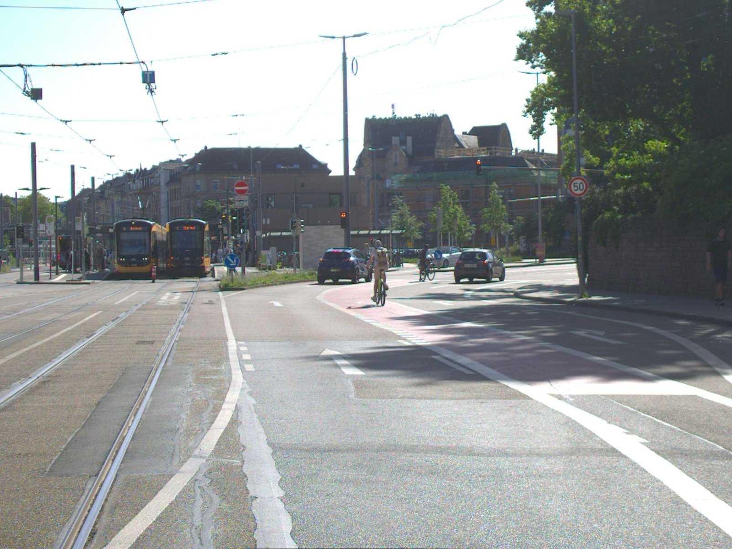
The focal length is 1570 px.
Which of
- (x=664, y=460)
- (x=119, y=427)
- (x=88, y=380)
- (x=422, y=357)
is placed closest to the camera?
(x=664, y=460)

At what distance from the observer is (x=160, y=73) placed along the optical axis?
37.6m

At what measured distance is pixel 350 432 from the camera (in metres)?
12.9

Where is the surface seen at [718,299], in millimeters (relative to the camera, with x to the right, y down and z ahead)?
(8846, 633, 39555)

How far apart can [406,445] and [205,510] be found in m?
3.33

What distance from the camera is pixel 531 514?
30.4ft

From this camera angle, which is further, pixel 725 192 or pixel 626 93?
pixel 626 93

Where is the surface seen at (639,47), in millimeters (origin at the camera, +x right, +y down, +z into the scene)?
(8838, -7294, 50827)

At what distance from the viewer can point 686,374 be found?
63.2 feet

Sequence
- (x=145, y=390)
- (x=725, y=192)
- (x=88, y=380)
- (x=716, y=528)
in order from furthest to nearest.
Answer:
1. (x=725, y=192)
2. (x=88, y=380)
3. (x=145, y=390)
4. (x=716, y=528)

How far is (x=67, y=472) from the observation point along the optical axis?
1078 cm

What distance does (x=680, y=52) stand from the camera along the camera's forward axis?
50929 millimetres

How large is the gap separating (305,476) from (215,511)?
1688 mm

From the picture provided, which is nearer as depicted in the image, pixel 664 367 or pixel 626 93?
pixel 664 367

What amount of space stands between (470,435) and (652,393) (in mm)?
4258

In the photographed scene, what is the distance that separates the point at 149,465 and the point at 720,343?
15.1 metres

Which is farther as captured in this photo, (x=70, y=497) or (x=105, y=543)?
(x=70, y=497)

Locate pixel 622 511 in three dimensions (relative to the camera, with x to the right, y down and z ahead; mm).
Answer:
(1530, 1401, 9362)

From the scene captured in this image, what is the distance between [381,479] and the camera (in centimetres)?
1047

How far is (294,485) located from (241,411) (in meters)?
4.64

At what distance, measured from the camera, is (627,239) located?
2045 inches

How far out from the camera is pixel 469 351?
22892 millimetres

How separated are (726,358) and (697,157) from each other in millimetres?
23080
